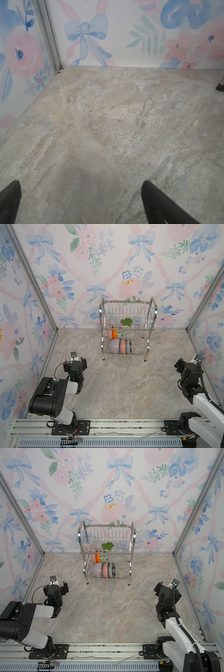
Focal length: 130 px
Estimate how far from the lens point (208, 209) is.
Around 0.170 m.

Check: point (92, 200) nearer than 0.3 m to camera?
Yes.

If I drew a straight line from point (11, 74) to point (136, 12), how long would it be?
I get 0.366 m.

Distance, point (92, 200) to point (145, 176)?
About 0.079 m apart.

